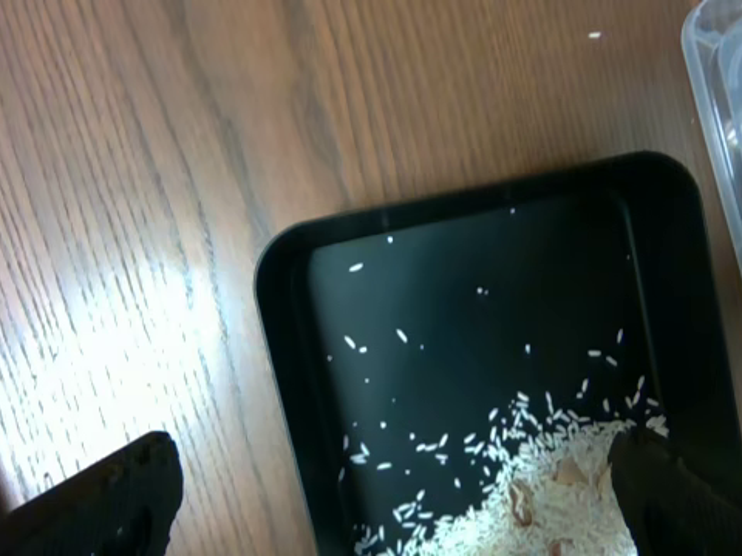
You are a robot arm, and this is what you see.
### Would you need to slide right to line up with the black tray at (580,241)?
Yes.

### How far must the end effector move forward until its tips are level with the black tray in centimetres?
15.5 cm.

